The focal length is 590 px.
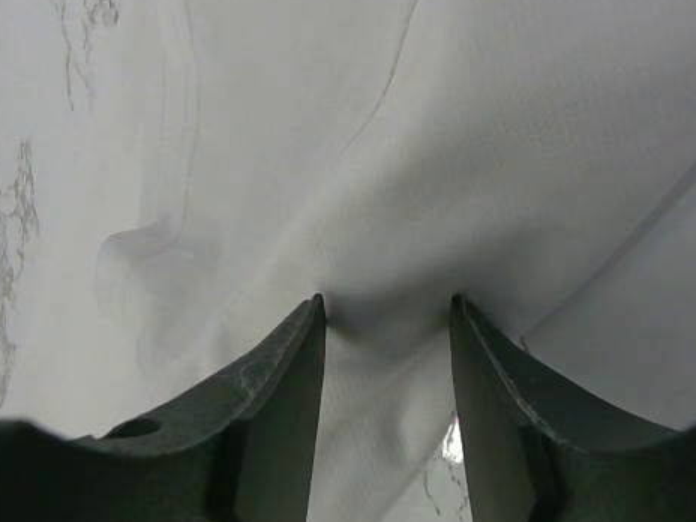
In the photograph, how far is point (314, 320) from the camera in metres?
0.13

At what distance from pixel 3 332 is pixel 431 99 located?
1.011 feet

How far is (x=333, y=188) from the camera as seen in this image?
0.16 meters

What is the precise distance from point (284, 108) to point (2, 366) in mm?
266

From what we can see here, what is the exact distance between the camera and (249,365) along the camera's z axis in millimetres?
102

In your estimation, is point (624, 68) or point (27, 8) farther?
point (27, 8)

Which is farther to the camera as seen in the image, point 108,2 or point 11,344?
point 11,344

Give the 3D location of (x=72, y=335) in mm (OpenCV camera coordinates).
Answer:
(-132, 35, 294)

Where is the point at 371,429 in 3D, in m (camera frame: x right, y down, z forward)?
(0.007, 0.049, 0.175)

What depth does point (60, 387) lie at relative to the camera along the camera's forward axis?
1.009 feet

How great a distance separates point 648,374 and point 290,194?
0.381 feet

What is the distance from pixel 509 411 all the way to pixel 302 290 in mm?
103

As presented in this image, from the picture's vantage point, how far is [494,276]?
14.6 centimetres

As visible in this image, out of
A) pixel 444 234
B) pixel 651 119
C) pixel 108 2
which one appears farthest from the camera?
pixel 108 2

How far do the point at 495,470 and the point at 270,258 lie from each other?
0.372 feet

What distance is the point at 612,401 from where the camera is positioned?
0.429ft

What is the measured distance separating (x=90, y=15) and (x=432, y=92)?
0.19 metres

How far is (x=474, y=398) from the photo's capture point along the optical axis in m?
0.11

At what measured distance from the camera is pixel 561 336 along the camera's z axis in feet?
0.45

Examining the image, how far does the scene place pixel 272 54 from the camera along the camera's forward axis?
18.6 centimetres

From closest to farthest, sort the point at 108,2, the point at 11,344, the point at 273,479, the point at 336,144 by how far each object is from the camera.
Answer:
the point at 273,479
the point at 336,144
the point at 108,2
the point at 11,344

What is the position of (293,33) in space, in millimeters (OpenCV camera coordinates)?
(-17, -70, 180)

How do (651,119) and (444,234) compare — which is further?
(444,234)
